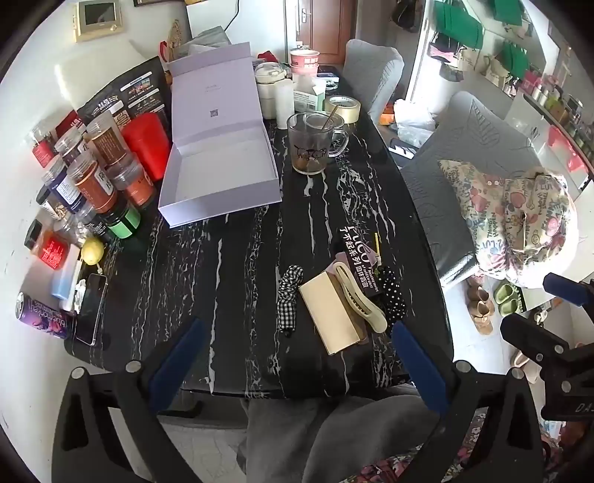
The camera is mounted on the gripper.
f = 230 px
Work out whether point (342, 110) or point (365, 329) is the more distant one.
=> Point (342, 110)
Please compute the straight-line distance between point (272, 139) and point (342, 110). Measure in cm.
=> 20.9 cm
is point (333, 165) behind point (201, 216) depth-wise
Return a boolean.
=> True
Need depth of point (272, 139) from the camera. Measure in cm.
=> 51.6 cm
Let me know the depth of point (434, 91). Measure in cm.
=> 142.0 cm
